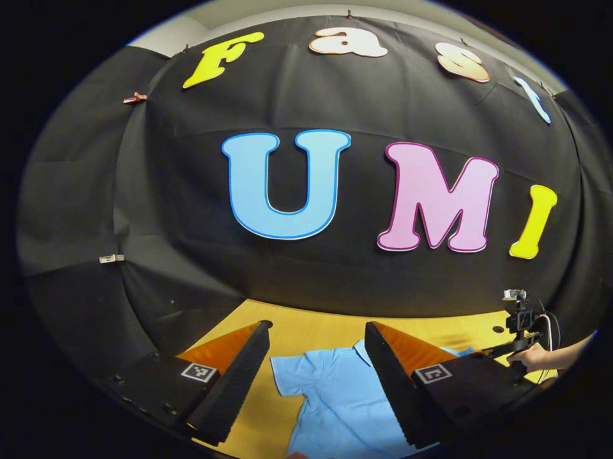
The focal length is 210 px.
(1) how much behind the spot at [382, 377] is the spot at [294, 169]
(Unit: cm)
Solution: 39.7 cm
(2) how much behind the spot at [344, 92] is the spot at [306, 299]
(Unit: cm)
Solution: 24.4 cm
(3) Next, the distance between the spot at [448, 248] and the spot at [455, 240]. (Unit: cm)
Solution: 3.2 cm
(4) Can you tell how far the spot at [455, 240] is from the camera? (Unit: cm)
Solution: 45.8 cm
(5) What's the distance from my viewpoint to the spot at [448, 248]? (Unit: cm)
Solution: 47.1 cm
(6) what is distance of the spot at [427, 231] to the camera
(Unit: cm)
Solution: 46.6 cm
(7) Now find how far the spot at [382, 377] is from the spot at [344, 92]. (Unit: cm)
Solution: 60.5 cm
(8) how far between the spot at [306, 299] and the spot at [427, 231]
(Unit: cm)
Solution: 45.0 cm
